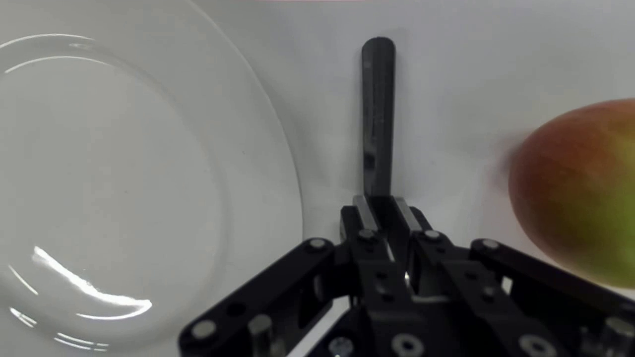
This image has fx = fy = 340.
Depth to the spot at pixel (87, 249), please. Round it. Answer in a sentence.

Relative to the camera, the spot at pixel (87, 249) sits at a depth of 20 centimeters.

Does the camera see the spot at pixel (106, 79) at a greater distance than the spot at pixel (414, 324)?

yes

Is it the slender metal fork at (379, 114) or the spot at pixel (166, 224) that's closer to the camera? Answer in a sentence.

Of the slender metal fork at (379, 114) and the spot at pixel (166, 224), the one in front from the camera's view is the slender metal fork at (379, 114).

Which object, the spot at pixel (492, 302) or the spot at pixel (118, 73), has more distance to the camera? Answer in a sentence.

Seen from the camera, of the spot at pixel (492, 302) and the spot at pixel (118, 73) the further one is the spot at pixel (118, 73).

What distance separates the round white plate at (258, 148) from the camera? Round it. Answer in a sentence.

Looking through the camera, the round white plate at (258, 148) is about 17 centimeters away.

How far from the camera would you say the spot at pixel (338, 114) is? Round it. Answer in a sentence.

Relative to the camera, the spot at pixel (338, 114) sits at a depth of 17 centimeters.

